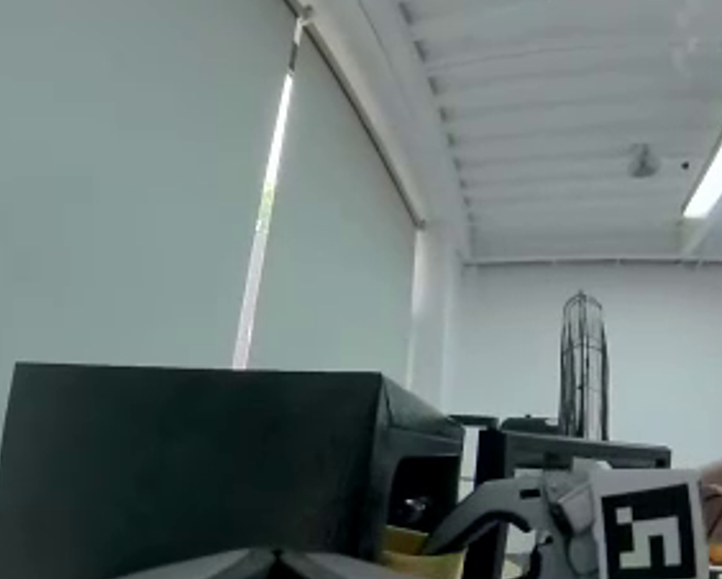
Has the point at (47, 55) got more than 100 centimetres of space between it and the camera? no
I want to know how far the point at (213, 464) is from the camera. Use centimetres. 15.4 centimetres
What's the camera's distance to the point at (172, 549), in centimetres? 14.4 centimetres
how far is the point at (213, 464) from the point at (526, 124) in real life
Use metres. 2.805 metres
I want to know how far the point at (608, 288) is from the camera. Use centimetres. 337.8 centimetres
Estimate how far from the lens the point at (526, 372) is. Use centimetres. 329.8 centimetres
